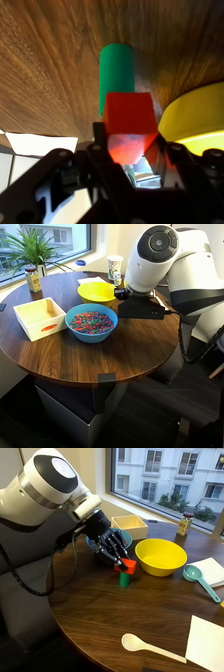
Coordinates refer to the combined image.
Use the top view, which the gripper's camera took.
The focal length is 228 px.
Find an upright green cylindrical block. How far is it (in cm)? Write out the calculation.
Pixel: (116, 72)
Endpoints: (99, 80), (134, 80)
Apparent size = 134 - 99 = 35 px
Real size ≈ 2.8 cm
Depth = focal length · real size / apparent size = 228 · 2.8 / 35 = 18.2 cm
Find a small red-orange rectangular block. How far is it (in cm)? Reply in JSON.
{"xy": [130, 114], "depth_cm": 14.0}
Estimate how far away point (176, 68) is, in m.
0.22
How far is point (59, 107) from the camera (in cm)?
30.0
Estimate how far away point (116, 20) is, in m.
0.17
